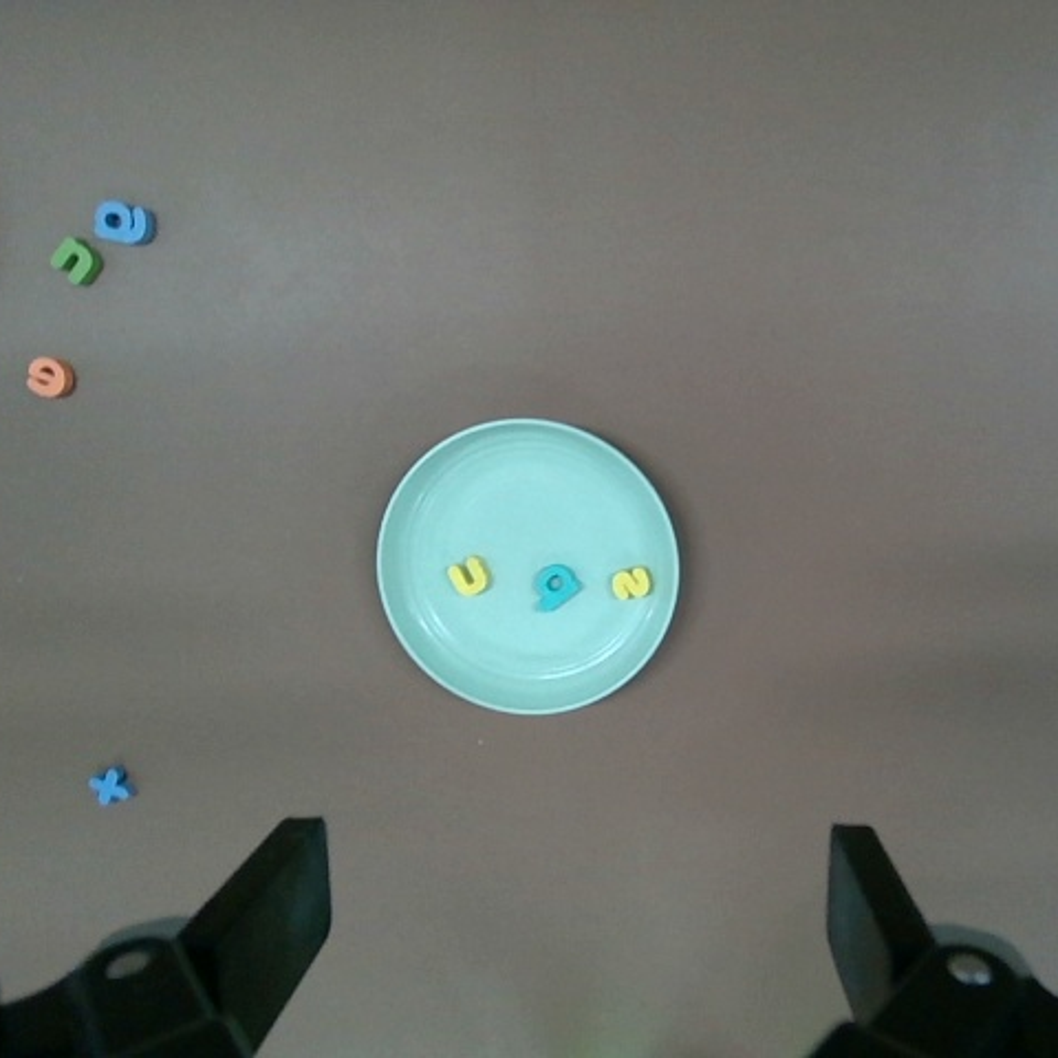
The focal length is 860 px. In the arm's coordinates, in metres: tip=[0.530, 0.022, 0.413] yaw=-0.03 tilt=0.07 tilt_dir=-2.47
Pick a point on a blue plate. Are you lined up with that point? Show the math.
Blue plate: pixel (532, 497)
Where the gripper would land: (652, 526)
Offset right in the image ≈ -0.080 m
Offset up in the image ≈ 0.019 m
Image right, in the arm's axes = (cos(yaw), sin(yaw)) = (cos(-0.03), sin(-0.03)) = (1.000, -0.030)
Image up, in the arm's axes = (-sin(yaw), cos(yaw)) = (0.030, 1.000)
Move = offset right · image right + offset up · image up = -0.080 · (1.000, -0.030) + 0.019 · (0.030, 1.000) = (-0.079, 0.021) m
New position = tip + move = (0.530, 0.022) + (-0.079, 0.021) = (0.451, 0.043) m
Length of the move = √((-0.079)² + 0.021²) = 0.082 m
Lined up (within 0.02 m)? 0.082 ≥ 0.02, so no
